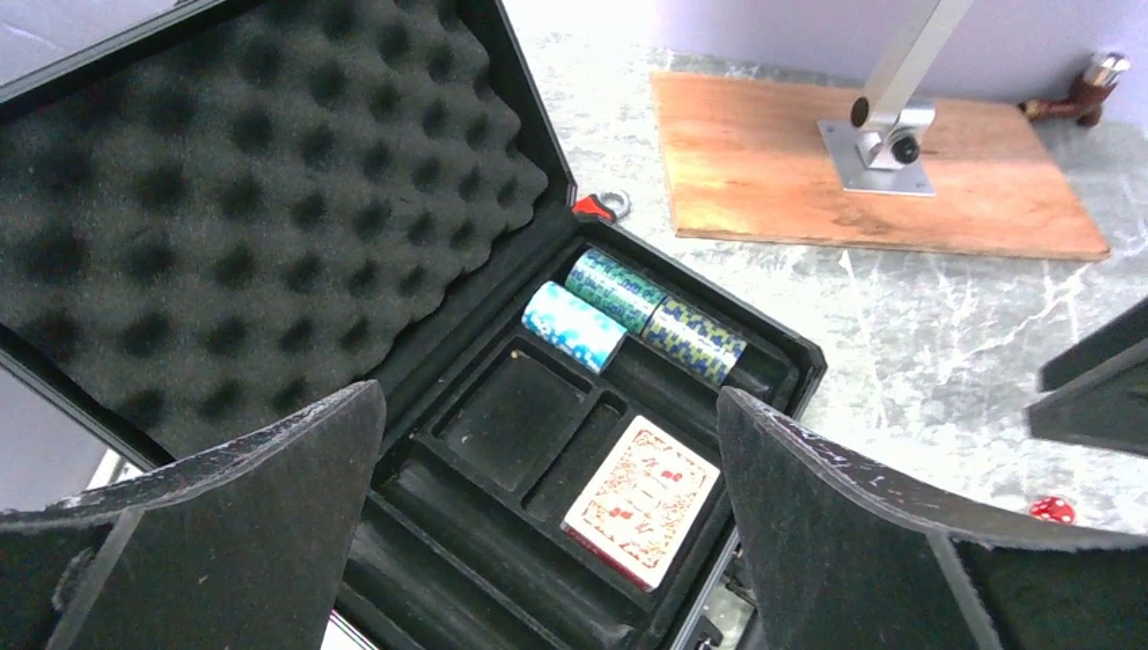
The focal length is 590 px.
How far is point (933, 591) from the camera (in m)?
0.06
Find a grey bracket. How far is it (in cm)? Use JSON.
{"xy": [875, 141], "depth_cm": 56.5}
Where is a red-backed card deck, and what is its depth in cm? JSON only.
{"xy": [631, 515], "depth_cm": 35.7}
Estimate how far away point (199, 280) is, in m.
0.29
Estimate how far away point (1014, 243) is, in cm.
55.6
